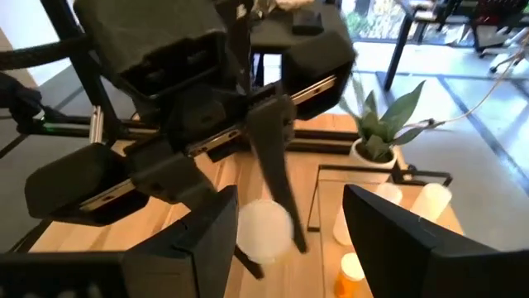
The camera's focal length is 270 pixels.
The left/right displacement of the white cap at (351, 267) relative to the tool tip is 71 millimeters to the right.
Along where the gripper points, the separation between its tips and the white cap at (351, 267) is 112 millimeters.
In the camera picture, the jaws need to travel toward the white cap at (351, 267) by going down.
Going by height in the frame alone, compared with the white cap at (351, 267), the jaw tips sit higher.
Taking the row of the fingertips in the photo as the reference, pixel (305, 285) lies below it.
